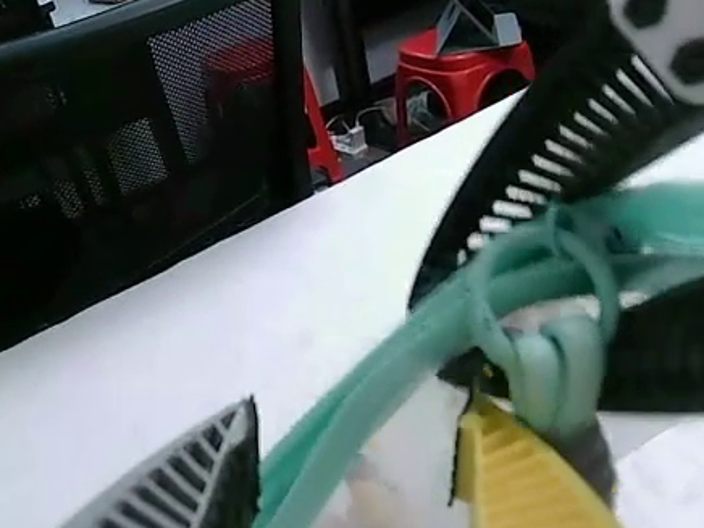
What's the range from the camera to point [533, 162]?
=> 12.5 centimetres
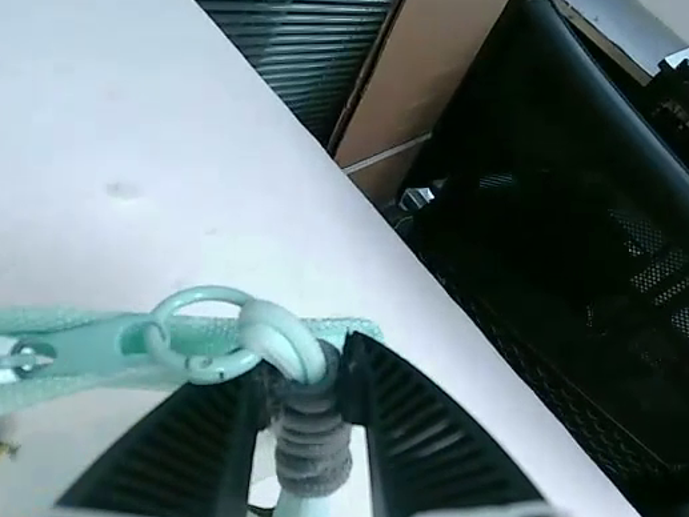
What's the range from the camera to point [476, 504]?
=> 8.6 centimetres
